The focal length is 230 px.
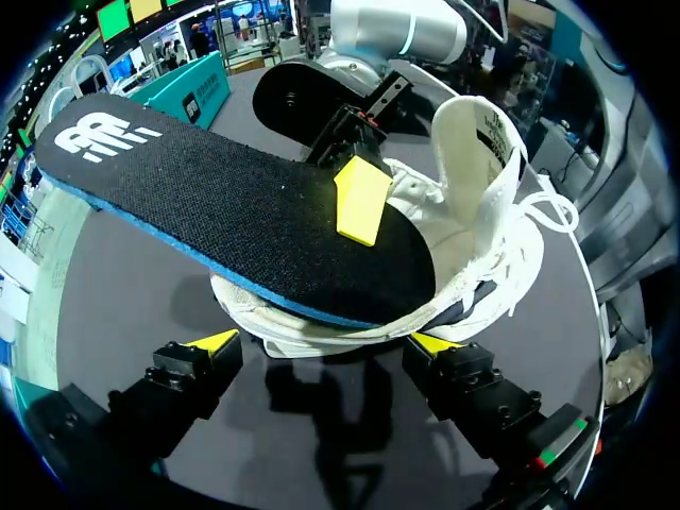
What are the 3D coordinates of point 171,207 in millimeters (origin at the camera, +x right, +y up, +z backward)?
(-55, 16, -61)

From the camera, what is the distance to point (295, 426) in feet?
0.456

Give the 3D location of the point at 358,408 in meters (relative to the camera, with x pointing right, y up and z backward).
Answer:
(0.020, -0.121, -0.146)

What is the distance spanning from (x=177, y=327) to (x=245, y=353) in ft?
0.269

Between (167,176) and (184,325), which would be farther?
(184,325)

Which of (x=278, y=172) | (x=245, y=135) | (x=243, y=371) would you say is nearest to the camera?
(x=278, y=172)

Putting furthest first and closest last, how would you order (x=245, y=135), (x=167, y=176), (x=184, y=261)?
(x=245, y=135) > (x=184, y=261) > (x=167, y=176)

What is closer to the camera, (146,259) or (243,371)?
(243,371)

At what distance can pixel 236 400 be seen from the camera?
0.149 meters

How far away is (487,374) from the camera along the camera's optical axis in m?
0.060

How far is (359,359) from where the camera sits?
0.542 ft

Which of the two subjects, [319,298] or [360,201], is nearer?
[319,298]

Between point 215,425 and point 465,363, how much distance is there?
201 mm

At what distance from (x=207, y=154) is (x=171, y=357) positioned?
0.269ft

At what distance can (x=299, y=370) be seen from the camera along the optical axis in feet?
0.532

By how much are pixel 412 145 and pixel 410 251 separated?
0.798 ft

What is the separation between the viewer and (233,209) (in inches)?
3.00

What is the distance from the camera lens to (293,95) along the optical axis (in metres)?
0.138

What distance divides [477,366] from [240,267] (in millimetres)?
92

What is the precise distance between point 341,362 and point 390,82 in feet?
0.689

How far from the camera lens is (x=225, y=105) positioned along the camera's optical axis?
1.334 ft

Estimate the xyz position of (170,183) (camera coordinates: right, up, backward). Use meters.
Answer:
(-0.059, 0.026, -0.064)

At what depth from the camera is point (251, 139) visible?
314mm
